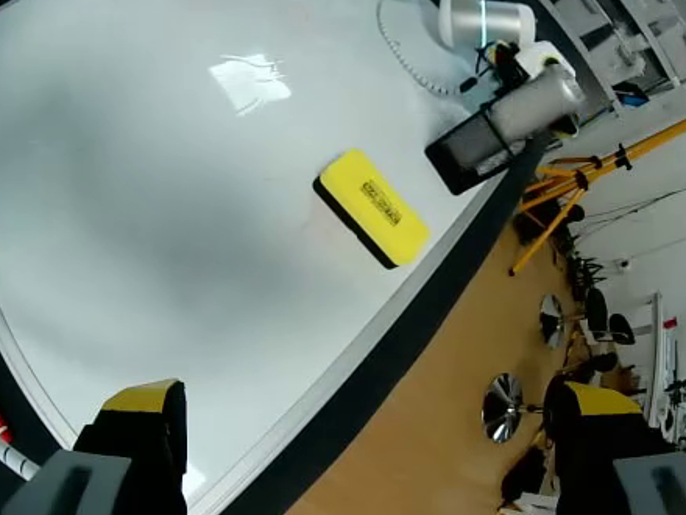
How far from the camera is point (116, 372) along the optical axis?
6.73 inches

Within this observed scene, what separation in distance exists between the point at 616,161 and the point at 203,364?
1.929m

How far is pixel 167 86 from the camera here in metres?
0.237

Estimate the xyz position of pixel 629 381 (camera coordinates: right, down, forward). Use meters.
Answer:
(2.563, 1.180, 1.981)

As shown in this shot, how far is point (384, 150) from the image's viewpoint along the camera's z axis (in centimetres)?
34.3

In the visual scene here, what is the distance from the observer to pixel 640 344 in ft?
7.315

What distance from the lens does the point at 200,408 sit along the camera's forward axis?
193 millimetres

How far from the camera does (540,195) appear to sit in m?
1.696

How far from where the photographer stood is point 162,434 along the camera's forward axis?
0.061m

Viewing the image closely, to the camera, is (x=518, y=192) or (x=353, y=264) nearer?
(x=353, y=264)

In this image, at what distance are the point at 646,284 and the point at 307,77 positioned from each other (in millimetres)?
3142

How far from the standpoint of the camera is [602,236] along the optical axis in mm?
2079

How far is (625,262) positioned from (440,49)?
2.710 meters

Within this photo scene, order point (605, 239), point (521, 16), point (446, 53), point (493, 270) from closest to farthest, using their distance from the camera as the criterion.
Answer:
point (521, 16)
point (446, 53)
point (493, 270)
point (605, 239)

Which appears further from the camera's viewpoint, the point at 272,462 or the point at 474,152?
the point at 474,152

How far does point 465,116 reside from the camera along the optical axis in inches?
18.21

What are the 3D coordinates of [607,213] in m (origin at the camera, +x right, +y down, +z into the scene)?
(2.063, -0.335, 1.951)

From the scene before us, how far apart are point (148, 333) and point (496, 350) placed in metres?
1.651

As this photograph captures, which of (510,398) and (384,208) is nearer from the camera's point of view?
(384,208)

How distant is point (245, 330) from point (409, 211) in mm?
177

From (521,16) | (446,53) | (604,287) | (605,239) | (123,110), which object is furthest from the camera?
(604,287)

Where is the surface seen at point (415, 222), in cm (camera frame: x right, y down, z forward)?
(6.6, -3.2, 29.6)

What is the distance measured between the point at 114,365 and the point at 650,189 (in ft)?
9.268
